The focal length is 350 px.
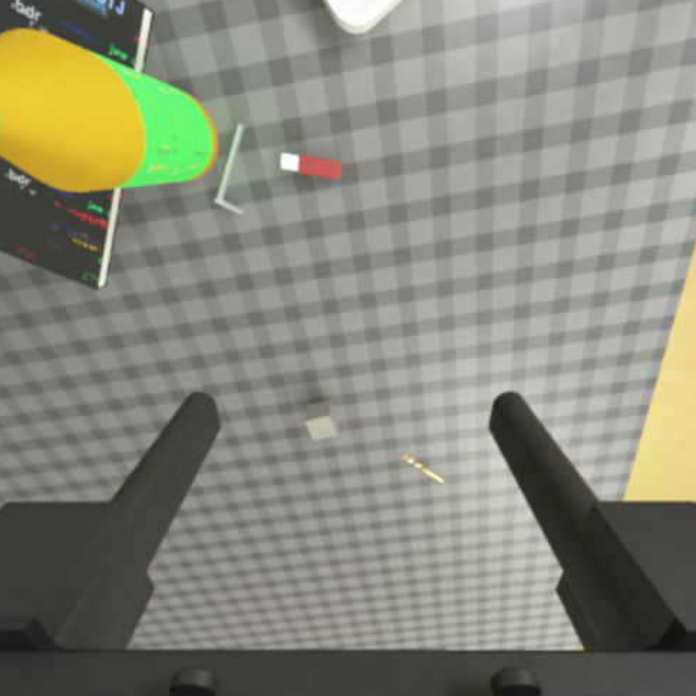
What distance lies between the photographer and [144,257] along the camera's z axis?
14.11 inches

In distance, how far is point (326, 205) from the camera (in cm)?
33.5

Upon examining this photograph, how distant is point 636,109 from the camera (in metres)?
0.299

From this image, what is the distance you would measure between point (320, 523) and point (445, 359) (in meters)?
0.336

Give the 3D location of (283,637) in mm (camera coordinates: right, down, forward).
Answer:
(-132, 592, 721)

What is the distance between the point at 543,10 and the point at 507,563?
2.388ft

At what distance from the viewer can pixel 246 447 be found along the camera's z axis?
1.569 feet

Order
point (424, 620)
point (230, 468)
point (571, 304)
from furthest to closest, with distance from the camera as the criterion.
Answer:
point (424, 620), point (230, 468), point (571, 304)

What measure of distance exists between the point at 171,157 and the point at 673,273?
1.585 ft

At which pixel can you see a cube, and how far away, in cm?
(322, 419), 41.7 cm

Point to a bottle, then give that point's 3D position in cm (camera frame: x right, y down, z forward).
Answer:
(76, 115), at (-12.5, -10.7, 16.3)

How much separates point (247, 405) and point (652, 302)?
0.482 metres

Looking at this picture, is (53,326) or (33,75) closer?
(33,75)

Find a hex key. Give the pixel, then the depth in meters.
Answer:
[228,172], 0.318 meters

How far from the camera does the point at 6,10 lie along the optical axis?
260mm

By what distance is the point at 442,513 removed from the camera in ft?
1.781

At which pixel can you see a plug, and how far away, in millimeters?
[312,165], 308 millimeters

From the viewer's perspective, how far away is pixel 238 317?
38.9cm

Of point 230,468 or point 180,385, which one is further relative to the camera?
point 230,468

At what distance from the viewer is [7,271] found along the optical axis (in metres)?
0.366

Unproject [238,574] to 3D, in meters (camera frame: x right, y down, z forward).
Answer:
(-0.191, 0.396, 0.617)
